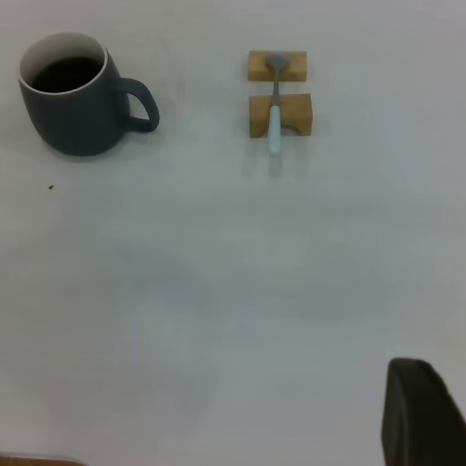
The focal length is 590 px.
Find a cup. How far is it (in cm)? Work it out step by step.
Pixel: (72, 117)
Endpoints: (29, 114), (120, 75)
Size in pixels = sqrt((120 - 29)^2 + (114 - 75)^2) = 99 px
True size: about 9.0 cm
Distance from the camera = focal length * true size / size in pixels = 590 * 9.0 / 99 = 53.6 cm
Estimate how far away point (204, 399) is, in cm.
45.8
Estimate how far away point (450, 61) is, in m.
0.632
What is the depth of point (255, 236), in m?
0.530
